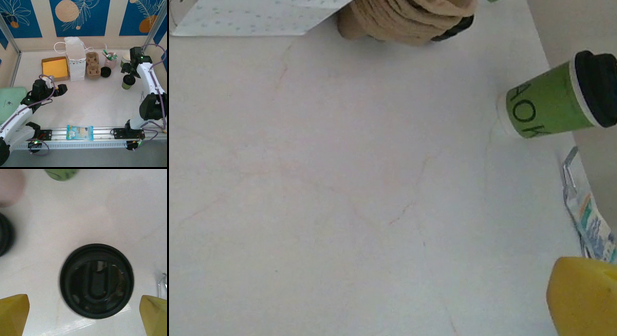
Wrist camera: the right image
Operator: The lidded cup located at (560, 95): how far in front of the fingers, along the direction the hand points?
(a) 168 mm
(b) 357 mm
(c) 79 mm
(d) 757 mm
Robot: b
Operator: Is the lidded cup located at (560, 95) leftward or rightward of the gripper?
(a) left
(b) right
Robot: b
